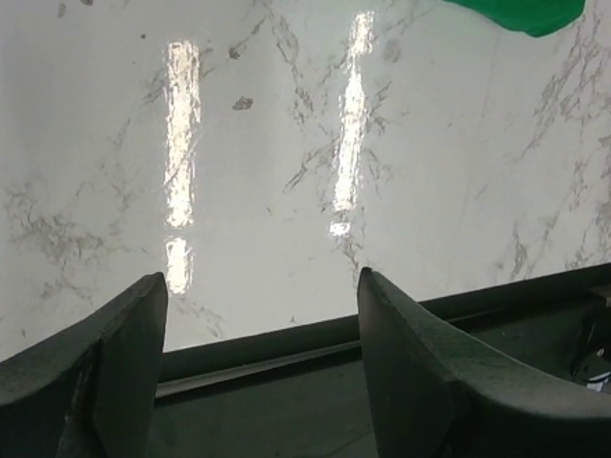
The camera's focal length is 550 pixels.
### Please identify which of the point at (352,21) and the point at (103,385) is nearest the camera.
point at (103,385)

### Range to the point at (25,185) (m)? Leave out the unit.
0.234

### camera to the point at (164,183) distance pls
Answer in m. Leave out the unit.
0.266

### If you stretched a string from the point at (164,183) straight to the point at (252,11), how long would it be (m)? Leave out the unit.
0.093

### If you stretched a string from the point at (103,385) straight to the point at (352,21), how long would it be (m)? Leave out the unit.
0.245

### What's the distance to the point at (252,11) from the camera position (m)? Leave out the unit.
0.256

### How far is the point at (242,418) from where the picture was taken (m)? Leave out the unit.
0.346

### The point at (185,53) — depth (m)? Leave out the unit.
0.248

